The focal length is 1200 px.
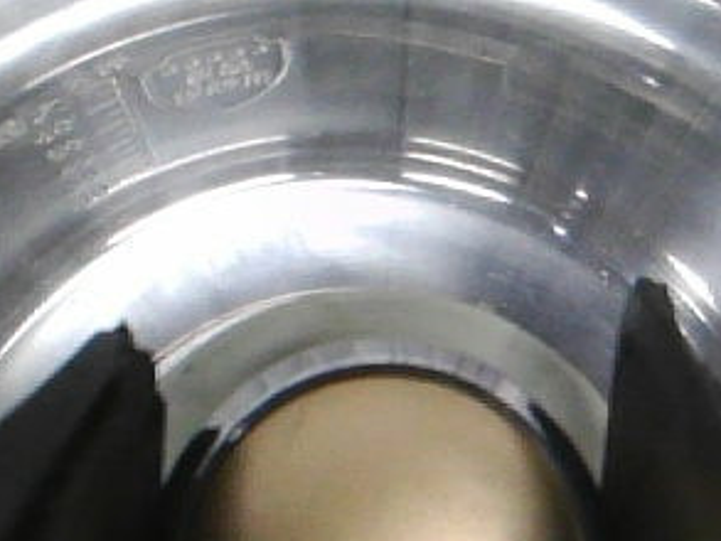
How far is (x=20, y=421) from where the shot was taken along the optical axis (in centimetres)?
10.0

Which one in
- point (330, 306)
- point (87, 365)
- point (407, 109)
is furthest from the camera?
point (330, 306)

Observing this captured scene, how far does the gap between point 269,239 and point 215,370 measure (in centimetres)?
2.9

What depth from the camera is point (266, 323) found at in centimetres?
25.8

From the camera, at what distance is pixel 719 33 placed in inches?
8.01

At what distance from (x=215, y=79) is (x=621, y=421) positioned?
126 mm

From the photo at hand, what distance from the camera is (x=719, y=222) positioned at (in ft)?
0.727

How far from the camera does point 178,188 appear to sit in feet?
0.795

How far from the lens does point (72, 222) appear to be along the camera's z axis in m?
0.234

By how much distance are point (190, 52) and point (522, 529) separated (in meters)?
0.130

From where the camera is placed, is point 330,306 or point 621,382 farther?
point 330,306

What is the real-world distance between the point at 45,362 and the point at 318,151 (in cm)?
6.8

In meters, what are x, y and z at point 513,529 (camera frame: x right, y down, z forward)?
(0.014, 0.024, 0.113)

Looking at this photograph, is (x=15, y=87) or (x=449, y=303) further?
(x=449, y=303)

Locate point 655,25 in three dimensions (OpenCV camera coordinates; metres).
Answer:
(0.052, -0.043, 0.208)

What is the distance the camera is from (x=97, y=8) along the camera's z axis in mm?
207

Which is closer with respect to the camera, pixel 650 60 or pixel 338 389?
pixel 338 389

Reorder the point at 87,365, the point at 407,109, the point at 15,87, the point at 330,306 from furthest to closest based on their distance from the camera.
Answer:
1. the point at 330,306
2. the point at 407,109
3. the point at 15,87
4. the point at 87,365

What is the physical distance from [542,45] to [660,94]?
0.076 ft

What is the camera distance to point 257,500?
0.115 metres

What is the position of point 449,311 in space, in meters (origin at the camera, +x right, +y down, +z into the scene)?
(0.019, 0.009, 0.263)

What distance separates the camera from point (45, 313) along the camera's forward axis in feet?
0.788

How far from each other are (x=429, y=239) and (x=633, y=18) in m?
0.071
